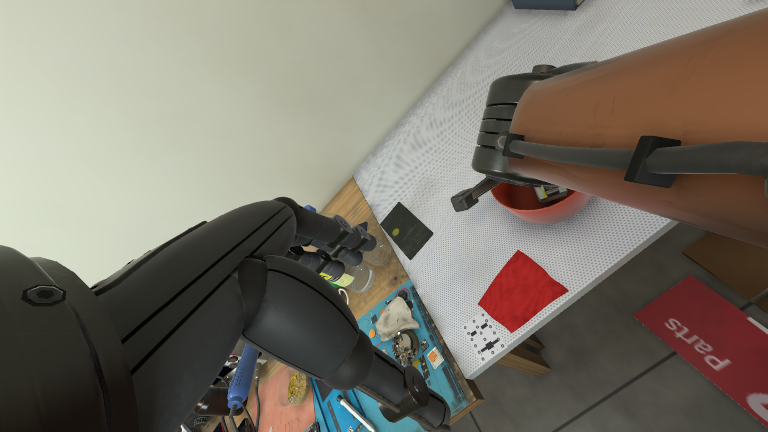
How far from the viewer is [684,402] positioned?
739 millimetres

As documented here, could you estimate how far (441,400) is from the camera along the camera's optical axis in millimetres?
109

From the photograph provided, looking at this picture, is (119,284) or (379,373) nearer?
(119,284)

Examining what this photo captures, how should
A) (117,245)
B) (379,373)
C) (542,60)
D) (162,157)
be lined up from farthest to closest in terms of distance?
(117,245), (162,157), (542,60), (379,373)

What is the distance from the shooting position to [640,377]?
80.9cm

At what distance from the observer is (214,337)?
0.194 feet

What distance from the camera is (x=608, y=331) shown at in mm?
898

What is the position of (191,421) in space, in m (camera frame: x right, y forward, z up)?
(-0.496, 0.733, -0.529)

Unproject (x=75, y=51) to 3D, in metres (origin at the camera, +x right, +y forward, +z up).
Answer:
(-0.557, 0.514, 0.297)

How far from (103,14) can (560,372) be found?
1442 millimetres

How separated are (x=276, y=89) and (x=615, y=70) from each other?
693 mm

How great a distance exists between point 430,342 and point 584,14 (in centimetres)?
66.7

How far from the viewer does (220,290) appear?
2.53 inches

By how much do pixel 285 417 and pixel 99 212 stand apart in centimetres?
64.2

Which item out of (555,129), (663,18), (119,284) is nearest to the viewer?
(119,284)

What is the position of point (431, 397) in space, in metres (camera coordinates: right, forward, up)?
(0.018, 0.107, -0.068)

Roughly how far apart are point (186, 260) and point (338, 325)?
0.138 feet

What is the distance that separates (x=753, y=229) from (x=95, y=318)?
0.412 ft

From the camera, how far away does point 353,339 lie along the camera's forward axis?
86mm

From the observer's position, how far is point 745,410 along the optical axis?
67.5 centimetres

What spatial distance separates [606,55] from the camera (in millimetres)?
472

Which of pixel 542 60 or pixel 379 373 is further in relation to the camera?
pixel 542 60

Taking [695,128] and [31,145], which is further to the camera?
[31,145]
